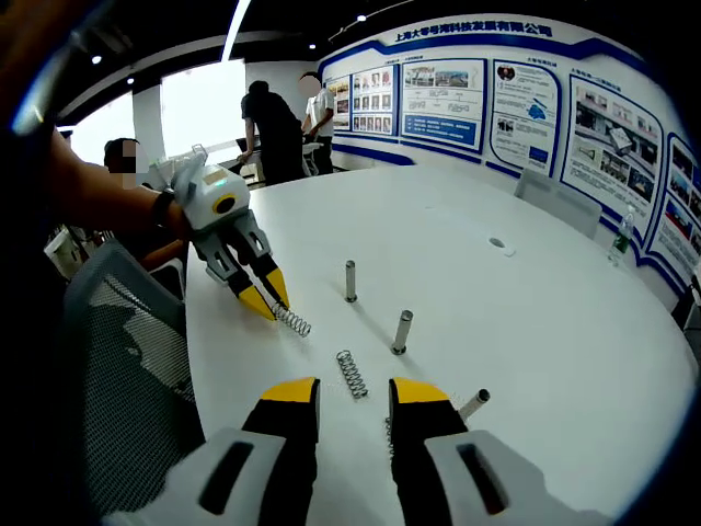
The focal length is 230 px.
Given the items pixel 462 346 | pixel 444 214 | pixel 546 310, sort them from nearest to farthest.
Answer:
pixel 462 346, pixel 546 310, pixel 444 214

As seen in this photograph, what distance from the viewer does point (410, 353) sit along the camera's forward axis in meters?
0.236

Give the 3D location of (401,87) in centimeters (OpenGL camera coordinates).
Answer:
(56.1, 220.9, -208.7)

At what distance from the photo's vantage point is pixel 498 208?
638 mm

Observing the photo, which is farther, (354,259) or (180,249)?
(180,249)

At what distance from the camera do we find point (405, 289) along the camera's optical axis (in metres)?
0.322

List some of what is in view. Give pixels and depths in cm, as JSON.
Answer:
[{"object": "loose spring", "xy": [353, 374], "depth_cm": 21.2}, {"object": "table", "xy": [438, 252], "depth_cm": 40.3}]

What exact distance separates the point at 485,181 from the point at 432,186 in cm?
158.9

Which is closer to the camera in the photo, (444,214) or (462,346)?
(462,346)

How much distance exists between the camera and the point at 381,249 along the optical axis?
407 mm

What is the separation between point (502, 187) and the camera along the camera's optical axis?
173.6 cm

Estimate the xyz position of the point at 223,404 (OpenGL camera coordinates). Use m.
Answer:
(-0.130, -0.133, -0.176)

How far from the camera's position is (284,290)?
0.252 meters

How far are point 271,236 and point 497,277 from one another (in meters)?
0.436

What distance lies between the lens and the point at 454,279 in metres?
0.338

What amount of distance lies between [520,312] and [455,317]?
4.58 inches

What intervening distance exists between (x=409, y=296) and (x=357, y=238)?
0.570ft

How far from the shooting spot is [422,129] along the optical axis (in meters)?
2.186
